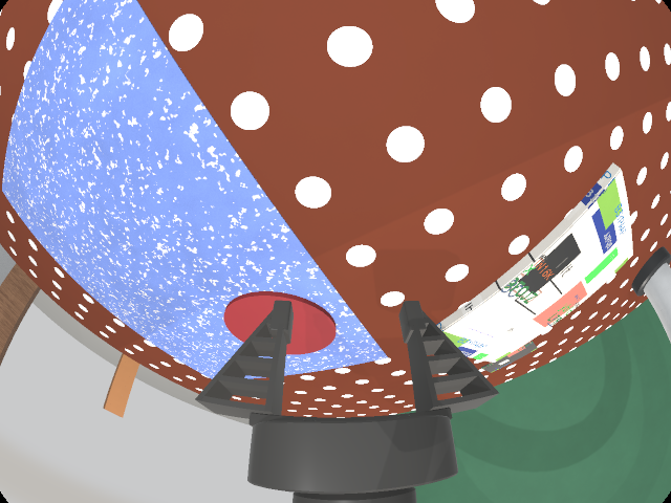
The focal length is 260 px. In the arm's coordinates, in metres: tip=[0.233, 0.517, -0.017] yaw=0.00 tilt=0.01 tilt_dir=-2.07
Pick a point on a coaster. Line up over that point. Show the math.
Coaster: at (306, 324)
Where the gripper would land: (346, 269)
Error right in the image ~ -0.029 m
Error up in the image ~ -0.059 m
Image right, in the arm's axes = (cos(yaw), sin(yaw)) = (cos(0.00), sin(0.00)) = (1.000, 0.000)
Image up, in the arm's axes = (-sin(yaw), cos(yaw)) = (0.000, 1.000)
Move = error right * image right + error up * image up = -0.029 * (1.000, 0.000) + (-0.059) * (0.000, 1.000) = (-0.029, -0.059) m
New position = tip + move = (0.233, 0.517) + (-0.029, -0.059) = (0.204, 0.458) m
Length of the move = sqrt((-0.029)**2 + (-0.059)**2) = 0.066 m
Lined up already (within 0.02 m)? 0.066 >= 0.02, so no
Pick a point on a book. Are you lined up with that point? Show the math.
Book: at (548, 276)
Where the gripper would land: (346, 269)
Error right in the image ~ 0.168 m
Error up in the image ~ 0.001 m
Image right, in the arm's axes = (cos(yaw), sin(yaw)) = (cos(0.00), sin(0.00)) = (1.000, 0.000)
Image up, in the arm's axes = (-sin(yaw), cos(yaw)) = (0.000, 1.000)
Move = error right * image right + error up * image up = 0.168 * (1.000, 0.000) + 0.001 * (0.000, 1.000) = (0.168, 0.001) m
New position = tip + move = (0.233, 0.517) + (0.168, 0.001) = (0.401, 0.518) m
Length of the move = sqrt(0.168**2 + 0.001**2) = 0.168 m
Lined up (within 0.02 m)? 0.168 >= 0.02, so no
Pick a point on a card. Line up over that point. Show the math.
Card: at (511, 357)
Where the gripper would land: (346, 269)
Error right in the image ~ 0.255 m
Error up in the image ~ -0.189 m
Image right, in the arm's axes = (cos(yaw), sin(yaw)) = (cos(0.00), sin(0.00)) = (1.000, 0.000)
Image up, in the arm's axes = (-sin(yaw), cos(yaw)) = (0.000, 1.000)
Move = error right * image right + error up * image up = 0.255 * (1.000, 0.000) + (-0.189) * (0.000, 1.000) = (0.255, -0.189) m
New position = tip + move = (0.233, 0.517) + (0.255, -0.189) = (0.488, 0.328) m
Length of the move = sqrt(0.255**2 + (-0.189)**2) = 0.317 m
Lined up already (within 0.02 m)? 0.317 >= 0.02, so no
